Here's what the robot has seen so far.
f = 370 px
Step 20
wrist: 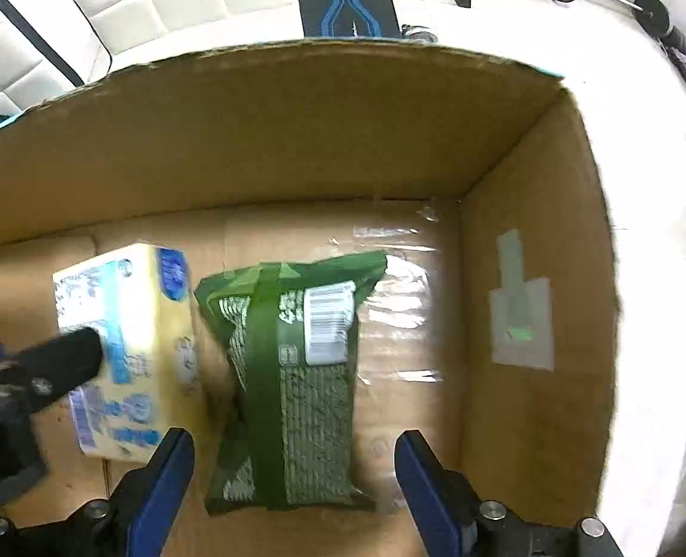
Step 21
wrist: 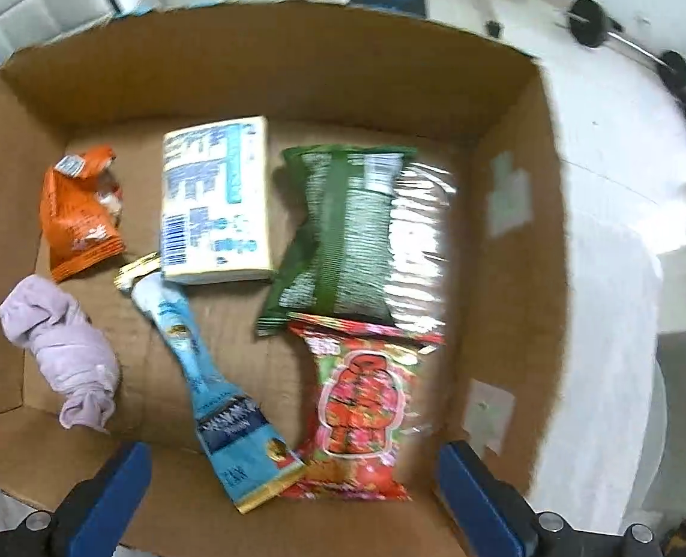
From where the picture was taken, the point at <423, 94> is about nineteen centimetres away.
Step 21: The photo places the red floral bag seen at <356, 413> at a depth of seventeen centimetres.
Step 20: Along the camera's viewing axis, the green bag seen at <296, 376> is eleven centimetres out.
